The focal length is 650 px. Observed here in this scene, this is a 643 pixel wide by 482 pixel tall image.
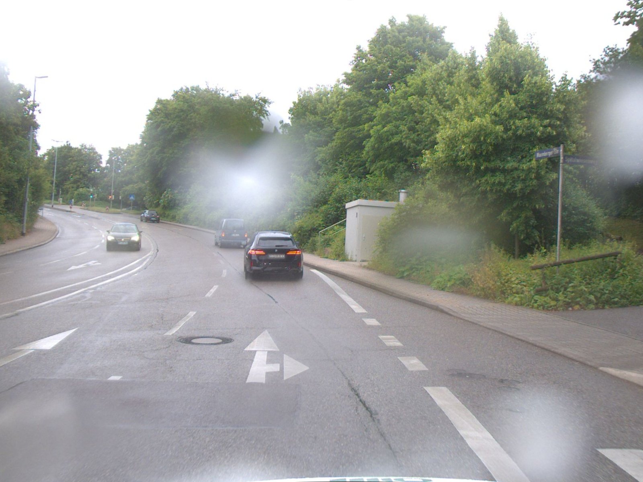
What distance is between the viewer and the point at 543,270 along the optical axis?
14.6 meters

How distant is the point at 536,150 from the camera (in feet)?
56.9

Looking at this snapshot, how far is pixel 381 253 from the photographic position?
25858mm

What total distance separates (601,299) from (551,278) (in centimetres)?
115

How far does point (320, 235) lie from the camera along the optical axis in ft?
114

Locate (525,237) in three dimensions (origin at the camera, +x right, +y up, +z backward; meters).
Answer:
(5.95, 0.11, -18.71)

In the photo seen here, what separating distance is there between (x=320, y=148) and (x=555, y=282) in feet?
117

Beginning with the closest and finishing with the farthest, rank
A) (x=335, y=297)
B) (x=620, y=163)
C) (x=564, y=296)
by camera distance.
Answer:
(x=564, y=296) → (x=335, y=297) → (x=620, y=163)

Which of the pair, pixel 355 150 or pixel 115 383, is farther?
pixel 355 150

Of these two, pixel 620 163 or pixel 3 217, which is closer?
pixel 620 163

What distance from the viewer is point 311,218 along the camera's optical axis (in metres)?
39.6

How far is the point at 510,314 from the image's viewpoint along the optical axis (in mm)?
12891

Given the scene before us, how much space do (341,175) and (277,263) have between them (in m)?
24.7

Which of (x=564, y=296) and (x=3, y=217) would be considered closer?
(x=564, y=296)

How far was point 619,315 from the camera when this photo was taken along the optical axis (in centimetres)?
1249

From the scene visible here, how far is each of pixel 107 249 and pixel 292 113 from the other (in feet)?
88.0

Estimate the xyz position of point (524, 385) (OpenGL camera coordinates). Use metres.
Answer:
(2.21, -1.51, -7.00)

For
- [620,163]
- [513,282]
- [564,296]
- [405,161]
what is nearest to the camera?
[564,296]

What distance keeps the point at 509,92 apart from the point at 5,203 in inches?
1198

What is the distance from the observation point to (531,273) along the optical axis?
15851mm

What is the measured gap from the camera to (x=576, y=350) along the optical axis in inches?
352

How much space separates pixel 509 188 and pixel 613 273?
13.0 ft

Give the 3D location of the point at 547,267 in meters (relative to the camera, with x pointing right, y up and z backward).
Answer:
(5.21, -0.59, -14.73)
